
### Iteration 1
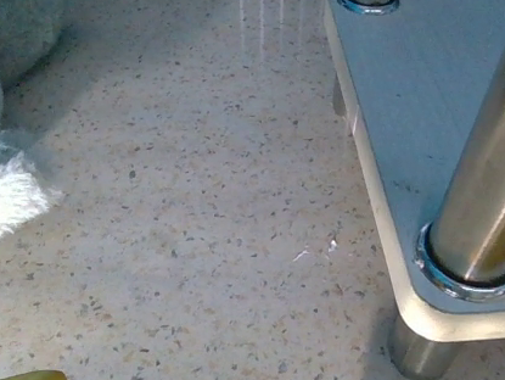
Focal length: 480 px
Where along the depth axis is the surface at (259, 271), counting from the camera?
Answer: About 8.0 in.
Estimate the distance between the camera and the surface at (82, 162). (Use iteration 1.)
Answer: About 10.1 in.

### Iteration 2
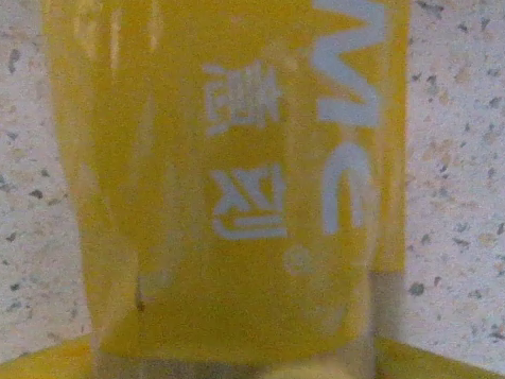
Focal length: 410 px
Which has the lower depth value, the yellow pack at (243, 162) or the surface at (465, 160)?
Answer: The yellow pack at (243, 162).
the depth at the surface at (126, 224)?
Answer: About 2.7 in.
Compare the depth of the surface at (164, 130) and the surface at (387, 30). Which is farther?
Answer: The surface at (387, 30).
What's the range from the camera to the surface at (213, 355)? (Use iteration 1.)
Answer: About 7.0 in.
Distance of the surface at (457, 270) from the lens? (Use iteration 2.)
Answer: About 4.0 in.
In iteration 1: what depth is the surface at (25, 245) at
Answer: About 8.6 in.
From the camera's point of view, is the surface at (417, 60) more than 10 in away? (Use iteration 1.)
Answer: No.
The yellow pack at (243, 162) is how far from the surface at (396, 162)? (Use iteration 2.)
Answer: About 1.9 in.
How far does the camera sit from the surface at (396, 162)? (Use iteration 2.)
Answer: About 3.9 in.
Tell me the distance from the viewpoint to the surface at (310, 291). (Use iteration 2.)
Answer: About 2.7 in.
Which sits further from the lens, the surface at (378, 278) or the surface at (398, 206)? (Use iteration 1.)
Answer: The surface at (378, 278).
